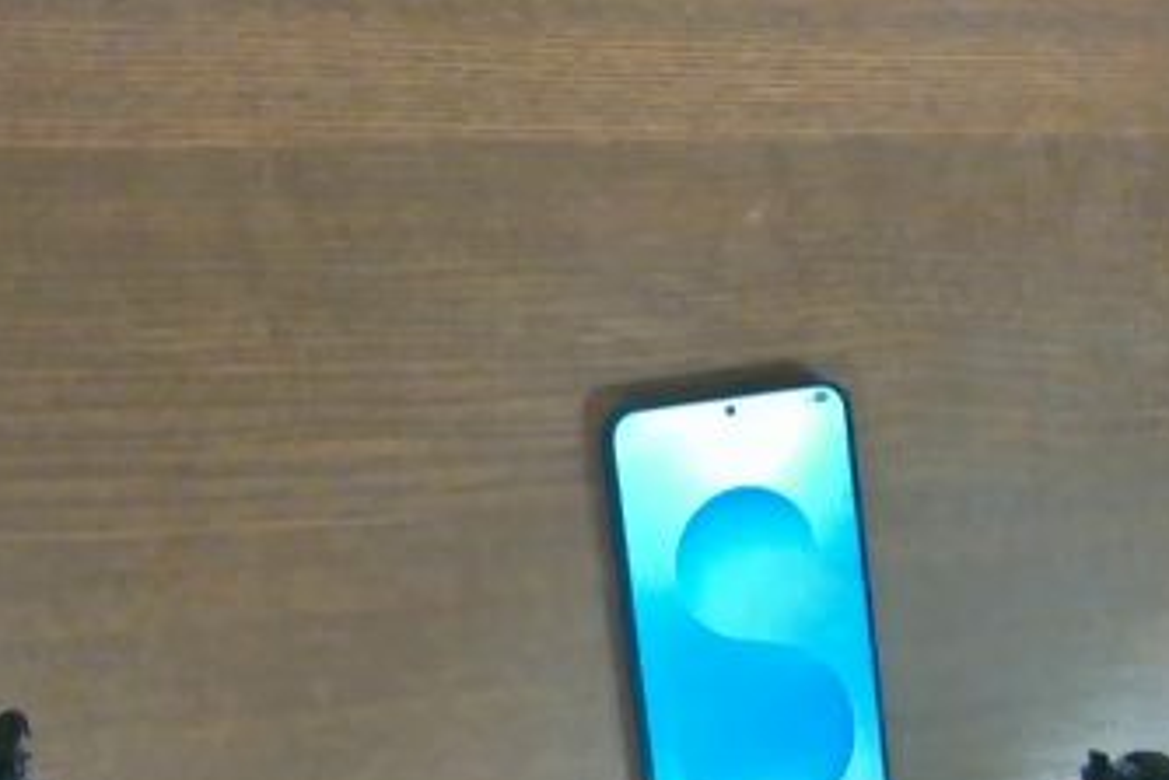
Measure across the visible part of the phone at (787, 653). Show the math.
Physical size ≈ 7.2 cm
Opposite edges: (636, 672), (872, 643)
Size in the image = √((872 − 636)² + (672 − 643)²) = 238 px
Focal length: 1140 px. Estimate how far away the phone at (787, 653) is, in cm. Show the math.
Distance from the camera = focal length × physical size ÷ size in the image = 1140 × 7.2 ÷ 238 = 34.5 cm
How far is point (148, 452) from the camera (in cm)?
30.3
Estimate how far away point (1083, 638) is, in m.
0.372
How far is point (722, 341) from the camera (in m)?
0.341
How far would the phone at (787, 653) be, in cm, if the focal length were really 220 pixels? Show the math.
Distance from the camera = focal length × physical size ÷ size in the image = 220 × 7.2 ÷ 238 = 6.7 cm
